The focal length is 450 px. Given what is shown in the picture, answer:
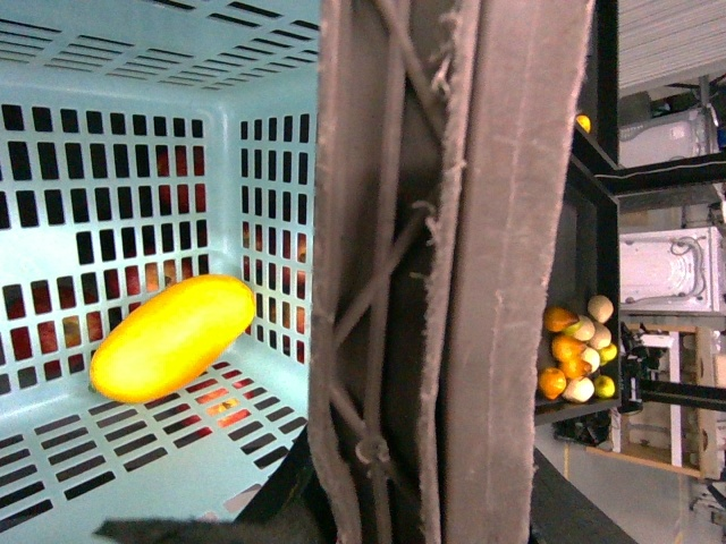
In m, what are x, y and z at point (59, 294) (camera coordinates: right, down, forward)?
(-0.187, 0.010, 0.277)

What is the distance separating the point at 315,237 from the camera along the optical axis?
0.07 metres

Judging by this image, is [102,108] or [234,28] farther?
[102,108]

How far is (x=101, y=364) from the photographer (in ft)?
0.89

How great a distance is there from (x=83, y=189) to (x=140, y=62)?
0.09 meters

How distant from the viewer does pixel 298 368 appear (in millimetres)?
323

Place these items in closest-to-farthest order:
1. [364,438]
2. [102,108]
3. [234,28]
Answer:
[364,438]
[234,28]
[102,108]

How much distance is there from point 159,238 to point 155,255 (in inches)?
0.48

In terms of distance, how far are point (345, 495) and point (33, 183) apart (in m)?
0.27

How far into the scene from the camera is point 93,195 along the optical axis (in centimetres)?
27.5

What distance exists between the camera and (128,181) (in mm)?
289

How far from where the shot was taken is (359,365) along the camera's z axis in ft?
0.25

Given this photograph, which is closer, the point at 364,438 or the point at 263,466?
the point at 364,438

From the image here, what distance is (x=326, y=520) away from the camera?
2.90 inches

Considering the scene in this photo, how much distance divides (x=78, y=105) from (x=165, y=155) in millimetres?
57

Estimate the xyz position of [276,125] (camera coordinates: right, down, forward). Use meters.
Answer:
(-0.056, -0.099, 0.293)

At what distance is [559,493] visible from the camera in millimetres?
74
